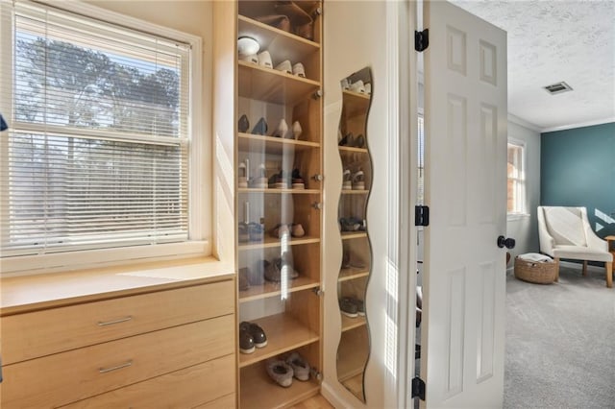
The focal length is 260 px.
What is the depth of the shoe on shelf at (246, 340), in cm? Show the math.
Edge pixels: (246, 323), (248, 353)
Actual size ≈ 17.6 cm
Size in pixels = sqrt((248 - 246)^2 + (353 - 323)^2) = 30 px
Depth = focal length * actual size / size in pixels = 260 * 17.6 / 30 = 152.5 cm
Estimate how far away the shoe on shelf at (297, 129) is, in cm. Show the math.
Edge pixels: (297, 120), (297, 139)
Actual size ≈ 12.9 cm
Size in pixels = 139 - 120 = 19 px
Depth = focal length * actual size / size in pixels = 260 * 12.9 / 19 = 176.5 cm
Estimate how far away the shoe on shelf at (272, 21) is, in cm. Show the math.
Edge pixels: (255, 18), (290, 30)
Actual size ≈ 22.7 cm
Size in pixels = sqrt((290 - 255)^2 + (30 - 18)^2) = 37 px
Depth = focal length * actual size / size in pixels = 260 * 22.7 / 37 = 159.5 cm
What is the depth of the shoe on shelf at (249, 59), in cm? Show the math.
Edge pixels: (238, 58), (258, 58)
Actual size ≈ 11.2 cm
Size in pixels = 258 - 238 = 20 px
Depth = focal length * actual size / size in pixels = 260 * 11.2 / 20 = 145.6 cm
